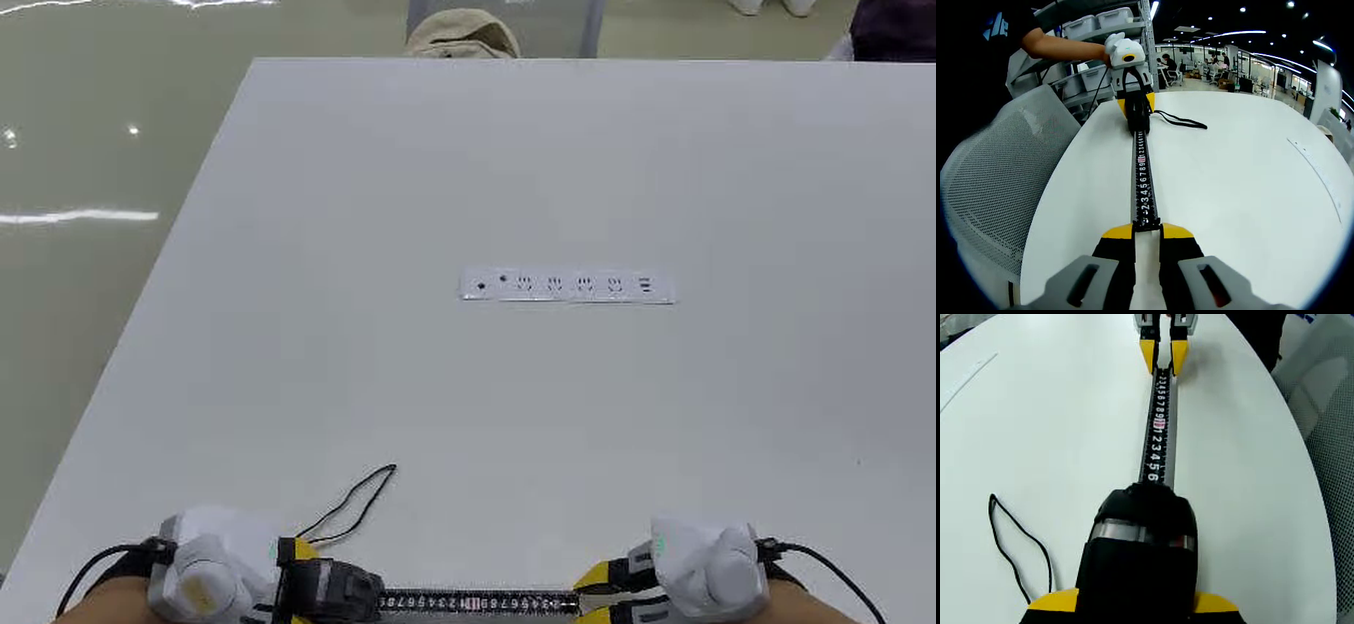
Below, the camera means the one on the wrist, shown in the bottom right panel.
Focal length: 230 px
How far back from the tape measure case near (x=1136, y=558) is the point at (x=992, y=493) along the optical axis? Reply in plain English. Around 10.6 centimeters, I think.
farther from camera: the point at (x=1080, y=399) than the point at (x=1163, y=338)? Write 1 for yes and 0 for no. 0
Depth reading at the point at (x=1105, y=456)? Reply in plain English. Roughly 21.0 centimeters.
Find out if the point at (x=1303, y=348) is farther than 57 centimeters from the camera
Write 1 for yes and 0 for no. 0
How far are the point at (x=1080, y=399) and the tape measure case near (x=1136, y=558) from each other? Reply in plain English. My estimate is 23.6 centimeters.
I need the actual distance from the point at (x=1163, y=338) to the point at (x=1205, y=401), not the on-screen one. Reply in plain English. approx 22.6 centimeters
